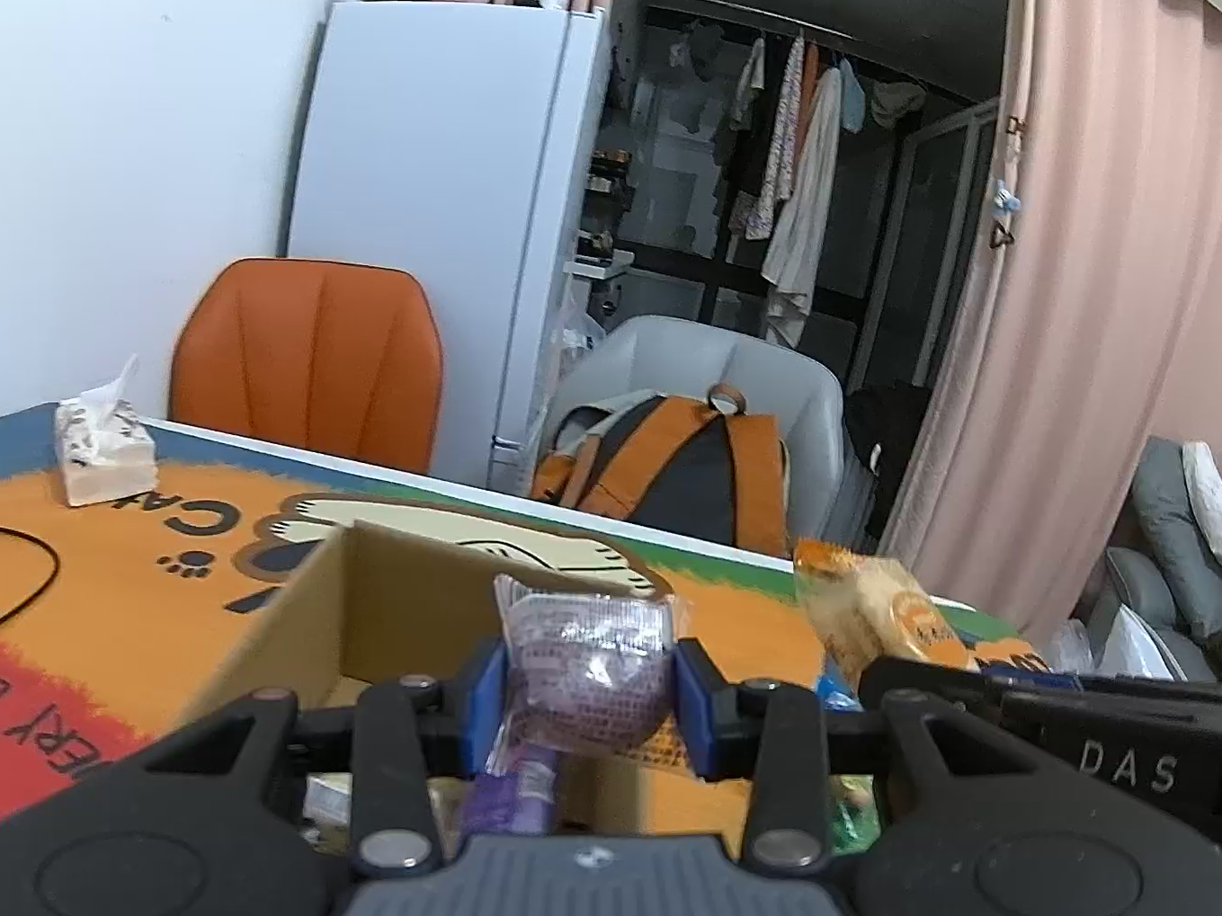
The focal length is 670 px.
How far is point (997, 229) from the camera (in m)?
1.37
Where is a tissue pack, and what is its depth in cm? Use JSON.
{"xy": [106, 452], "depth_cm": 45.7}
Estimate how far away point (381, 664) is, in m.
0.35
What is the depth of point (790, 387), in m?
1.00
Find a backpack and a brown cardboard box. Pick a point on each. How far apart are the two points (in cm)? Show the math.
Backpack: pixel (655, 460), depth ≈ 92.0 cm
Brown cardboard box: pixel (376, 607), depth ≈ 33.5 cm
Gap across the image ≈ 22.6 cm
Depth gap = 92.0 - 33.5 = 58.5 cm
Distance = sqrt(gap across the image^2 + depth gap^2) = sqrt(22.6^2 + 58.5^2) = 62.7 cm
